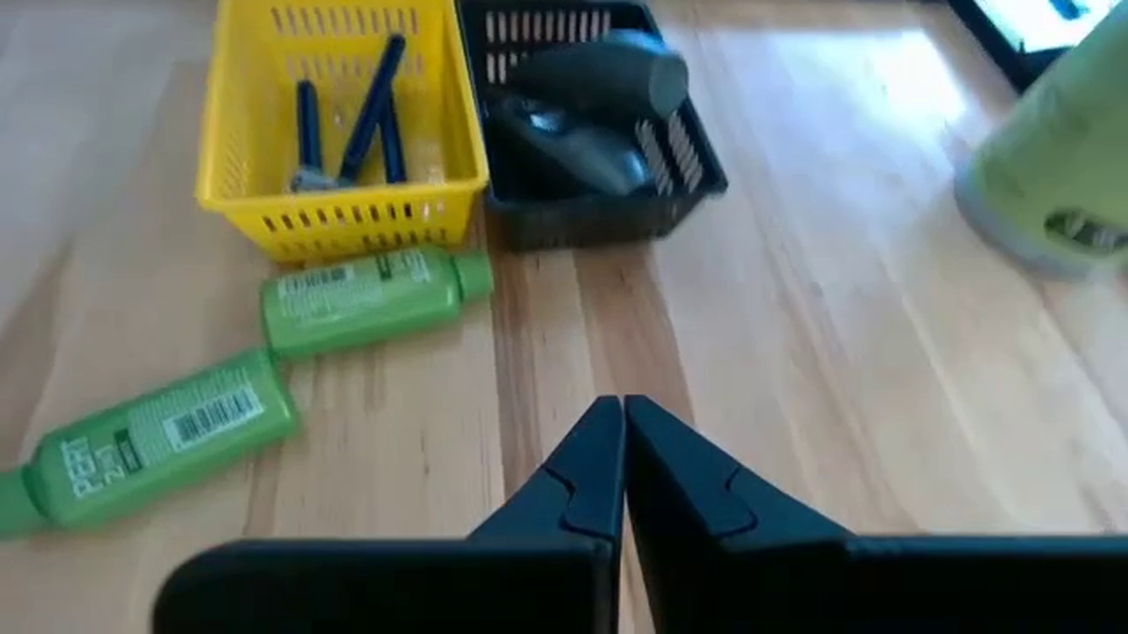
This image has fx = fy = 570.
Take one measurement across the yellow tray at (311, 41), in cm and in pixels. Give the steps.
True span ≈ 11.4 cm
Opposite edges: (203, 130), (480, 130)
Apparent span = 480 - 203 = 277 px
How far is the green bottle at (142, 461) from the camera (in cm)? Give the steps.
True span ≈ 3.6 cm
Opposite edges: (118, 406), (158, 496)
Apparent span = √((158 - 118)² + (496 - 406)²) = 98 px
Distance from the camera = focal length × true span / apparent span = 570 × 3.6 / 98 = 20.9 cm
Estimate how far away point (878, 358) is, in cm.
29.0
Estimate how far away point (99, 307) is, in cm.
24.9
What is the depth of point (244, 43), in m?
0.284
